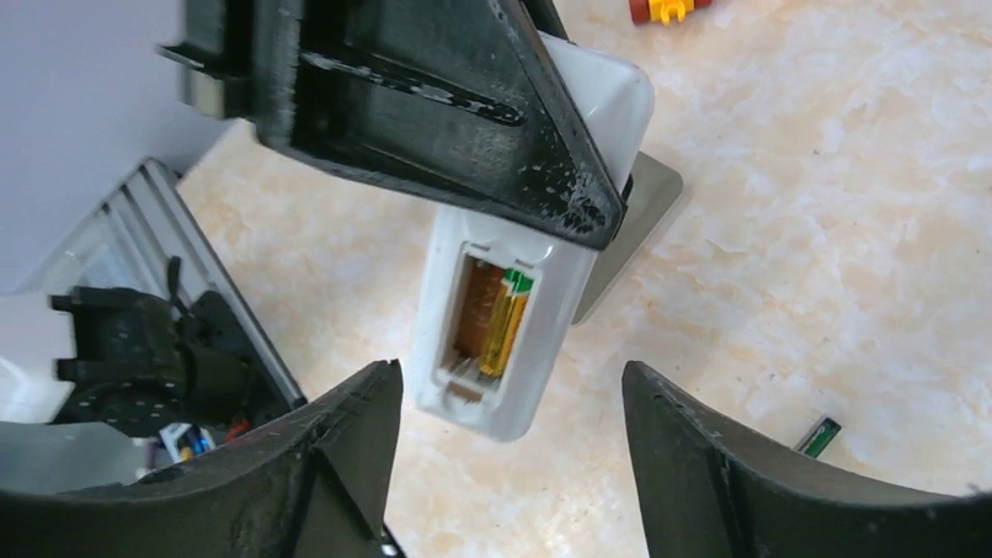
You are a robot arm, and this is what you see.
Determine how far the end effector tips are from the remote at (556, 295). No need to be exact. 1 inch
